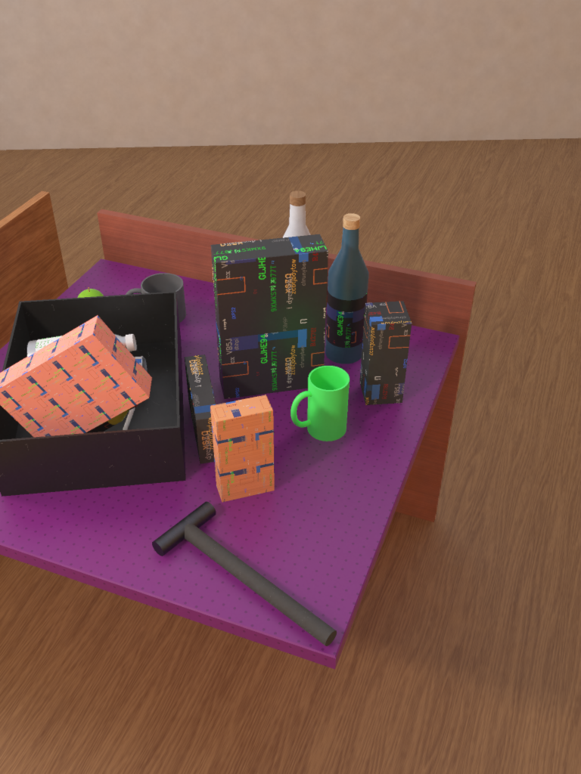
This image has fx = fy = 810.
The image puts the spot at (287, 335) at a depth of 1.5 metres.
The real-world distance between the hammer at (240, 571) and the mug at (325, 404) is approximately 0.3 metres.
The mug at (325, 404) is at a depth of 1.4 metres.
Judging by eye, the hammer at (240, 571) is 1.2 metres from the camera.
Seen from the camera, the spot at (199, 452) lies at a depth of 1.4 metres.
